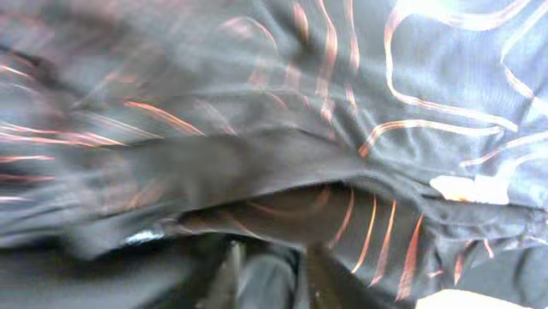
- estimated depth of pixel (223, 277): 7.3 cm
- estimated depth of pixel (357, 286): 6.3 cm
- estimated depth of pixel (325, 274): 6.9 cm
- estimated depth of pixel (189, 294): 5.8 cm
- estimated depth of pixel (205, 285): 6.2 cm
- estimated depth of pixel (326, 284): 6.6 cm
- Euclidean distance pixel (205, 285) to pixel (189, 294): 0.5 cm
